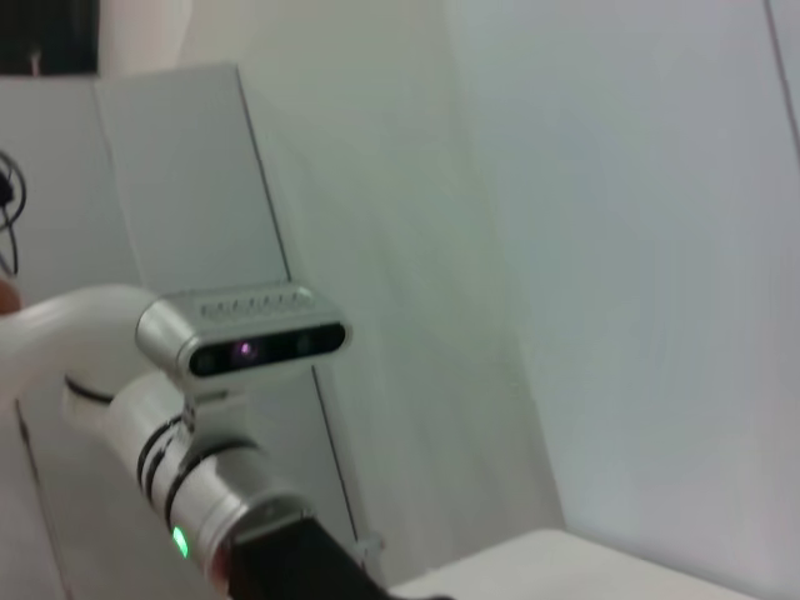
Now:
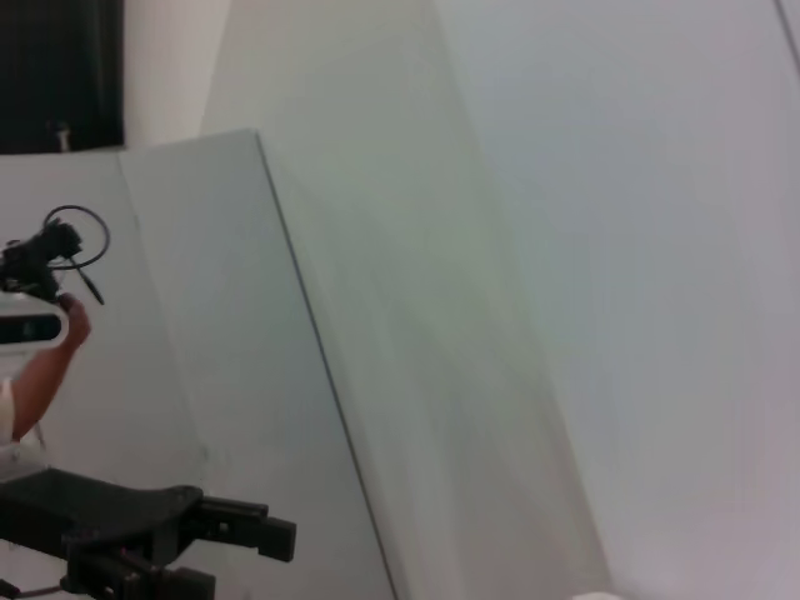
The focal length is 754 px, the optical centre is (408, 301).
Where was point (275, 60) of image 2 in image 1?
out of view
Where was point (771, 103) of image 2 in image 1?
[738, 65]
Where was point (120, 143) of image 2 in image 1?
[93, 69]
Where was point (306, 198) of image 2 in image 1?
[284, 136]
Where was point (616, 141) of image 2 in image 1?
[591, 95]
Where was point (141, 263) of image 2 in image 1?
[115, 194]
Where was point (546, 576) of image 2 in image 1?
[502, 511]
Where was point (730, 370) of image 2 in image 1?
[683, 320]
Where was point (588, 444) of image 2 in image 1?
[547, 387]
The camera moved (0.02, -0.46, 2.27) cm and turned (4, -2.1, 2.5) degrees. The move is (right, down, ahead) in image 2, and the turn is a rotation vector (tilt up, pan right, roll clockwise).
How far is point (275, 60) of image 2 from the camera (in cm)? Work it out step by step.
In image 1: out of view, so can't triangulate
Depth ≈ 146.3 cm
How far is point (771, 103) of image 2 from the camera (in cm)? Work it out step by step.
In image 1: (738, 65)
Lens distortion: small
With the camera's turn undone = (738, 65) rotated by (-4, 2.1, -2.5) degrees = (755, 104)
Parallax in x = 755 - 771 = -16 px
Pixels from centre = 755 - 408 = 347 px
Depth = (focal length · move right - pixels from centre · move ahead) / parallax = (754 · 0.02 - 347 · 2.27) / (-16) = (15.08 - 787.69) / (-16) = -772.61 / (-16) = 48.3 cm
